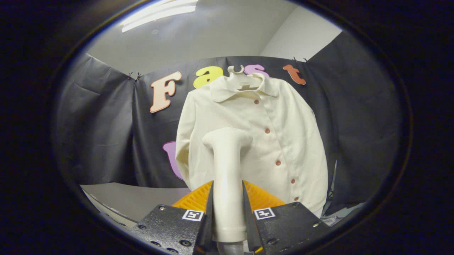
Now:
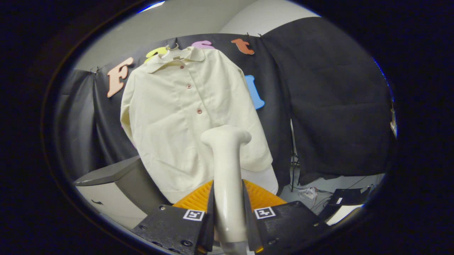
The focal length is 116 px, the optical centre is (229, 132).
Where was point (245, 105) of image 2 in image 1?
[318, 154]
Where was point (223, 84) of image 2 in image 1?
[300, 128]
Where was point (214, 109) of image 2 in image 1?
[292, 160]
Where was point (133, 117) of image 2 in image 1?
[193, 158]
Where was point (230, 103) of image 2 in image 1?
[306, 152]
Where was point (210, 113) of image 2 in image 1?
[288, 165]
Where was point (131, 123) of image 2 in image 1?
[189, 164]
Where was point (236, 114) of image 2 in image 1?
[310, 165]
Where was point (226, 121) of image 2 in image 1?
[301, 172]
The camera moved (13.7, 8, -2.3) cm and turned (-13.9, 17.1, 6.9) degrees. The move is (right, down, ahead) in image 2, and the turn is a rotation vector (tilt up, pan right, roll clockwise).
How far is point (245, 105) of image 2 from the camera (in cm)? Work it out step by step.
In image 1: (318, 154)
Lens distortion: too large to triangulate
Depth ≈ 38.5 cm
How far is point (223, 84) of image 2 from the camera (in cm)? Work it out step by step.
In image 1: (300, 128)
Lens distortion: too large to triangulate
Depth ≈ 38.2 cm
